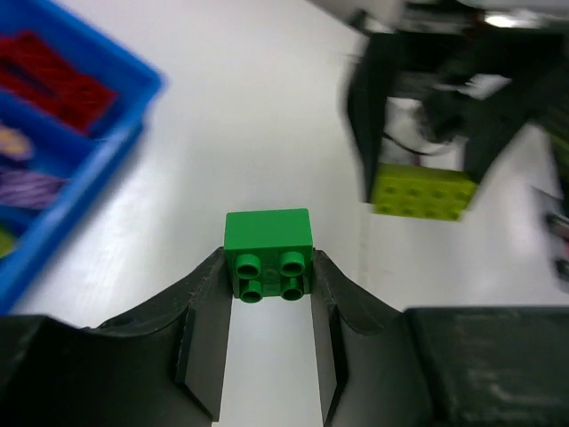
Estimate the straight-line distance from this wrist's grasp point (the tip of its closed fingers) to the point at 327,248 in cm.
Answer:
32.1

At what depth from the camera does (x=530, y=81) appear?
0.183 m

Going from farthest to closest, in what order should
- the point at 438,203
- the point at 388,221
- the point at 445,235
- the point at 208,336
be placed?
1. the point at 445,235
2. the point at 388,221
3. the point at 438,203
4. the point at 208,336

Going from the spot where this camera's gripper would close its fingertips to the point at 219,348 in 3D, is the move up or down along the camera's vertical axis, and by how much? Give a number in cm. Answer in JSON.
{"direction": "down", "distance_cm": 2.5}

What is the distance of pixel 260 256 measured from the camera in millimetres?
130

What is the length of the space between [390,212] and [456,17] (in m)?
0.123

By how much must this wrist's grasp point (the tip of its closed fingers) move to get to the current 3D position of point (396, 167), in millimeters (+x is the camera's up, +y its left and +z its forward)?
(51, -82, 92)

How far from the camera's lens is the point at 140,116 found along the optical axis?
0.308 metres

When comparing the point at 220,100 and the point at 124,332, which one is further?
the point at 220,100

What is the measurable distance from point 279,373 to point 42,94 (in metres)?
0.366

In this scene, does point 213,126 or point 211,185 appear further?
point 213,126

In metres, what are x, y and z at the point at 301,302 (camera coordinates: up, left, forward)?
(-0.106, -0.017, 0.419)

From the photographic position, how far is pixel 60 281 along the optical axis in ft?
1.014

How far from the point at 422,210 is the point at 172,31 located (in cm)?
40.4

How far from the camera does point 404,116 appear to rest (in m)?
0.553

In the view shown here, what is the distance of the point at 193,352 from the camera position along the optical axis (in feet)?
0.272

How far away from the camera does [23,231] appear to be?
0.890 feet

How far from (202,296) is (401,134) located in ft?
1.668

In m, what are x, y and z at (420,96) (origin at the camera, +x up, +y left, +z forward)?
(0.084, -0.096, 0.249)

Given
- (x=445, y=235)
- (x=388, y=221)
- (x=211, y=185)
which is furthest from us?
(x=445, y=235)

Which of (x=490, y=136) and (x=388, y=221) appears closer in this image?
(x=490, y=136)

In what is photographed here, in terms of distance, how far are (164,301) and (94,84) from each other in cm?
32.6

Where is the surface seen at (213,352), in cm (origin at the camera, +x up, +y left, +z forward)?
(-4.2, 2.3, 10.5)

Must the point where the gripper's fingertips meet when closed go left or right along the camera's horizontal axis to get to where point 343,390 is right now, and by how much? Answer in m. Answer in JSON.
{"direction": "right", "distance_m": 0.017}

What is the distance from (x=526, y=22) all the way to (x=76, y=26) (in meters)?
0.343

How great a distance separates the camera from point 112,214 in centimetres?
34.8

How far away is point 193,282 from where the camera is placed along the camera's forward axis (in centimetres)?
10.4
